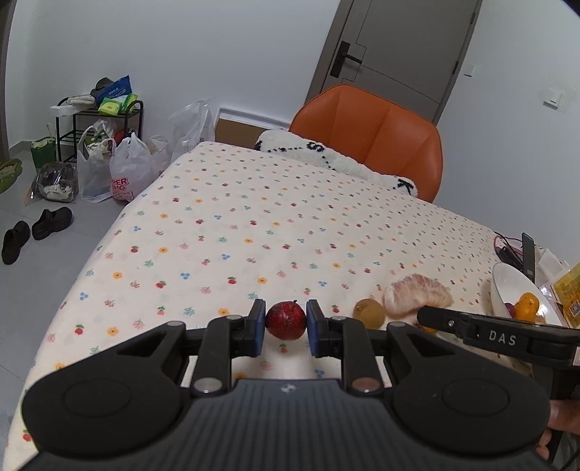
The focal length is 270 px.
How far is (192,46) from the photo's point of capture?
1210mm

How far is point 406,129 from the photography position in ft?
2.372

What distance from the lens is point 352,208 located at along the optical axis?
1.253 ft

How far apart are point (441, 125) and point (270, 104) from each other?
3.686 feet

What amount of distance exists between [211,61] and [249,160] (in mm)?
1343

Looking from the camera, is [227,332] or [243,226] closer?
[227,332]

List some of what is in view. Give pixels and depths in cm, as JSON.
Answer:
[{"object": "bowl", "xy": [508, 286], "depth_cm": 31.5}, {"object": "small red fruit", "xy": [285, 320], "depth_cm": 13.9}]

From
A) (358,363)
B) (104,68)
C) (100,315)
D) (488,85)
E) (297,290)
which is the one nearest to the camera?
(358,363)

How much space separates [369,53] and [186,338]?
172.6 cm

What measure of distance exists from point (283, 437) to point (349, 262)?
0.805ft

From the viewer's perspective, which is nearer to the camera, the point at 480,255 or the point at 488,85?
the point at 480,255

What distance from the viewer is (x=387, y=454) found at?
37mm

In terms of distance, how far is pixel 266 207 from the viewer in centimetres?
31.5

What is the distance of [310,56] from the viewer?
129.7 centimetres

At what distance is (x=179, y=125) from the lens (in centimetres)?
127.9

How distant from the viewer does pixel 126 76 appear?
3.984 feet

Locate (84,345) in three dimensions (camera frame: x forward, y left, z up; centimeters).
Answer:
(12.8, 13.2, -6.7)

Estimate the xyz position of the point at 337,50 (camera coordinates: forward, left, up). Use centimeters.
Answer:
(126.1, -28.6, 111.1)
